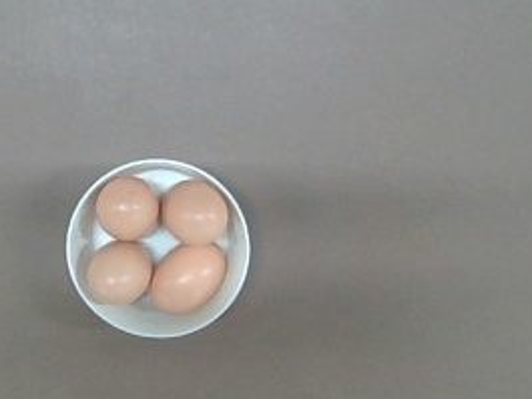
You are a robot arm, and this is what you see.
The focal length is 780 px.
> Which way should I slide the crop box to centre the orange-brown egg at pixel [119, 271], right or left?
left
> If the top egg at pixel [127, 205] and the bowl at pixel [137, 317] were each packed in a box cut exactly to size, which box would the top egg at pixel [127, 205] go into, the smaller box or the bigger box?
the smaller box
> Someone sees this photo reflected in a mirror. Which half, left or right, should they look at to find the top egg at pixel [127, 205]?
right
> Sorting the top egg at pixel [127, 205] and the orange-brown egg at pixel [119, 271] by pixel row counted from the top, largest first, which ends up first in the list: the orange-brown egg at pixel [119, 271] or the top egg at pixel [127, 205]?
the orange-brown egg
